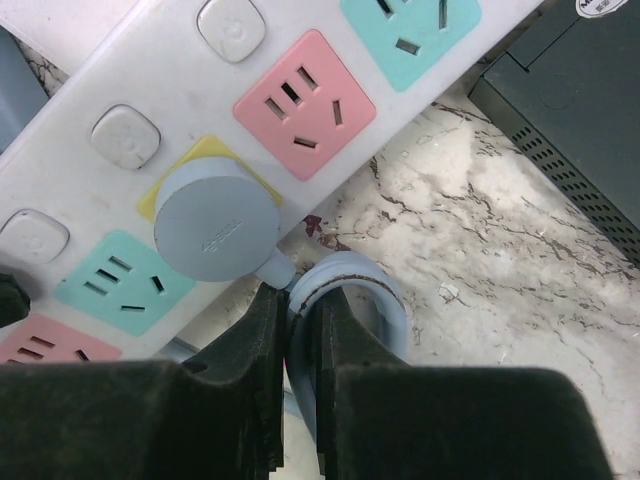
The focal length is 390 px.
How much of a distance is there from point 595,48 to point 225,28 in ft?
0.357

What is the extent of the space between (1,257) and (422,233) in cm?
14.1

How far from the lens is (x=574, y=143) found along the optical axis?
0.394 feet

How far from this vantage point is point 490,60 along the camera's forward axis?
14.4 centimetres

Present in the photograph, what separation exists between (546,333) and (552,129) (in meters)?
0.077

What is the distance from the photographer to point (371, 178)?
15.9cm

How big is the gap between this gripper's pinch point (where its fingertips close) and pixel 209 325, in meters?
0.057

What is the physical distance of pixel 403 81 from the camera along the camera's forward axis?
0.119 m

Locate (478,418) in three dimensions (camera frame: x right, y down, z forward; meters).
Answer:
(0.012, 0.014, 0.031)

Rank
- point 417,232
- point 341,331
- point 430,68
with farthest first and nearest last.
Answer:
point 417,232 → point 430,68 → point 341,331

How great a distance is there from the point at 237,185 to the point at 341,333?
48 mm

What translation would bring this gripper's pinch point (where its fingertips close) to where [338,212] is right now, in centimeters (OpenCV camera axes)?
(1.2, -3.2, 1.3)

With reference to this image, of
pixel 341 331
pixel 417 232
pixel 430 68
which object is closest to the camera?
pixel 341 331

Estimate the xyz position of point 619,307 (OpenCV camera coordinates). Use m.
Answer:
(0.110, 0.024, 0.144)

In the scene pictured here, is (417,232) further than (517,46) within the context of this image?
Yes

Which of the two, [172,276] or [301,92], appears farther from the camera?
[172,276]

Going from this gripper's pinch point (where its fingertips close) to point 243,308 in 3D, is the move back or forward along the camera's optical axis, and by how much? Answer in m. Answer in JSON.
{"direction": "forward", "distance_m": 0.025}

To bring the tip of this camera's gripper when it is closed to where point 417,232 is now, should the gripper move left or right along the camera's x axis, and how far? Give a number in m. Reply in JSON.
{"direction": "right", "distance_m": 0.043}

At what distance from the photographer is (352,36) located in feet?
0.357

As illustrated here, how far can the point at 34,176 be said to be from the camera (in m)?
0.107

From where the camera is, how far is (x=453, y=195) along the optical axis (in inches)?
6.01

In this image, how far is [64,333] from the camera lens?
133 millimetres

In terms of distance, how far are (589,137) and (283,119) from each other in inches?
3.69

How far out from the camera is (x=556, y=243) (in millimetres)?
146

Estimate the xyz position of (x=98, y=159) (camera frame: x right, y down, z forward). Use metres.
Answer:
(-0.063, -0.023, 0.108)

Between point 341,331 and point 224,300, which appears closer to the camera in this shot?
point 341,331

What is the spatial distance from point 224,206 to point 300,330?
0.045 meters
